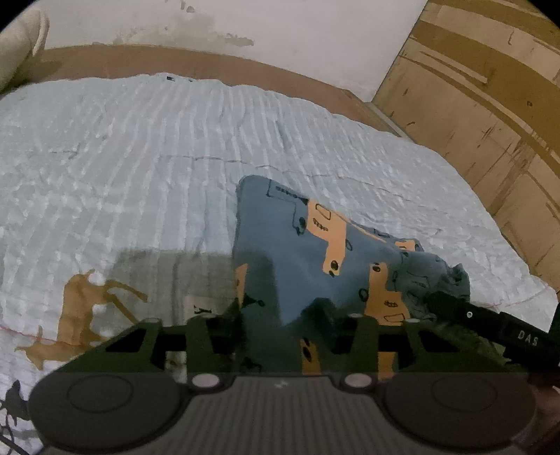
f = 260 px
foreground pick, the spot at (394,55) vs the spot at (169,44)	the spot at (169,44)
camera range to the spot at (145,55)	68.4 cm
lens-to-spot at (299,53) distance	105.7 cm
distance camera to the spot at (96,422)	3.4 cm
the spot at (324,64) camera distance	112.1 cm
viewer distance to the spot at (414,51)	95.7 cm
